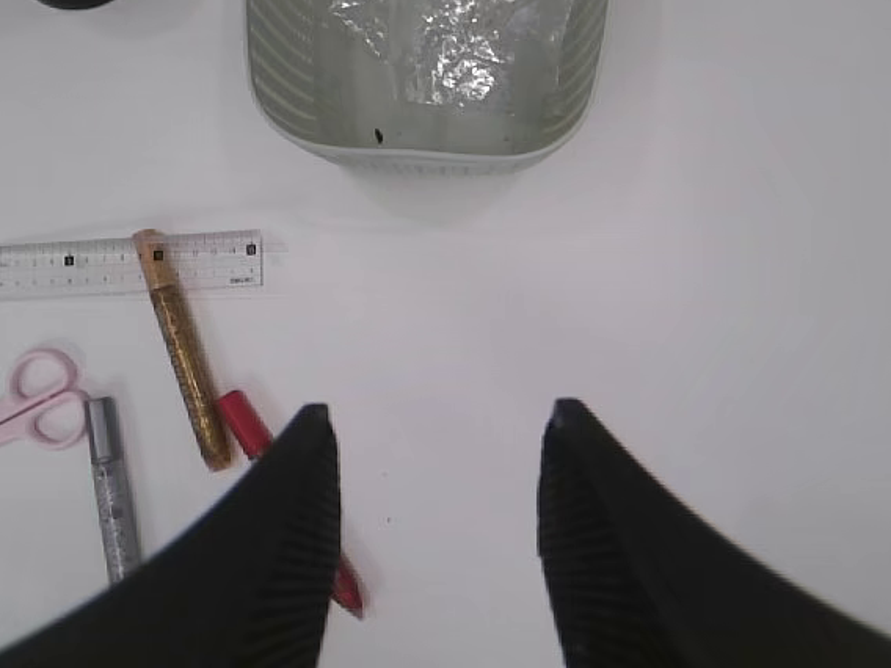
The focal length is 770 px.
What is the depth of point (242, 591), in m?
0.070
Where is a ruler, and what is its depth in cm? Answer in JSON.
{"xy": [228, 259], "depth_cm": 41.1}
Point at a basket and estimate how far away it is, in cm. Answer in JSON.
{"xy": [322, 88], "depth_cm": 41.4}
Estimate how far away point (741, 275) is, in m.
0.403
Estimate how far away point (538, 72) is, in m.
0.391
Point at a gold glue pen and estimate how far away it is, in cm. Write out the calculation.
Pixel: (173, 311)
Edges: (145, 230), (223, 467)
Apparent size = sqrt((223 - 145)^2 + (467 - 230)^2) = 250 px
True size ≈ 13.1 cm
Distance from the camera = focal length * true size / apparent size = 770 * 13.1 / 250 = 40.3 cm
